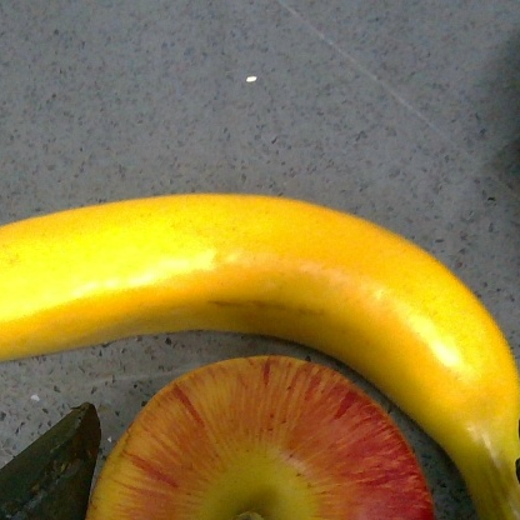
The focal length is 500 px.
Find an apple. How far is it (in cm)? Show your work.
Position in the image: (263, 480)
Endpoints: (99, 478), (424, 478)
Size in the image = 424 - 99 = 325 px
Real size ≈ 5.7 cm
Depth = focal length × real size / size in the image = 500 × 5.7 / 325 = 8.8 cm
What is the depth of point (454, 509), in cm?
13.9
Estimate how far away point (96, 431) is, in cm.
9.8
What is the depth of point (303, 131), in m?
0.205
